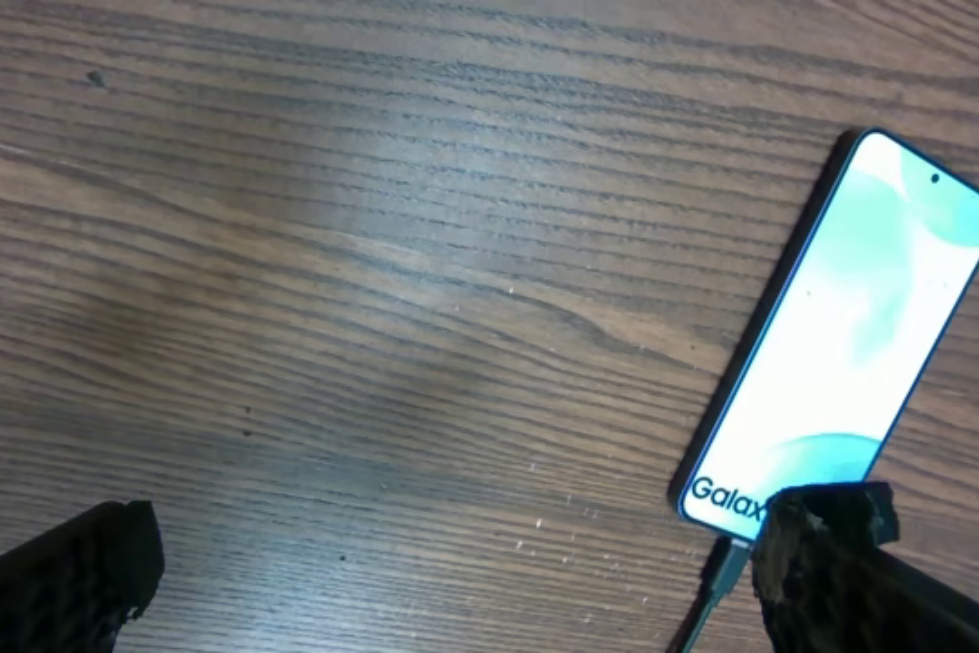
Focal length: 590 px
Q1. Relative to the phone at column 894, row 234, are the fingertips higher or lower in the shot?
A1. lower

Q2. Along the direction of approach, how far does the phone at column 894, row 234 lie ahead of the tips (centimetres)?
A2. 13.9 cm

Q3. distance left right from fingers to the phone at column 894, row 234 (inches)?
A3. 6.8 in right

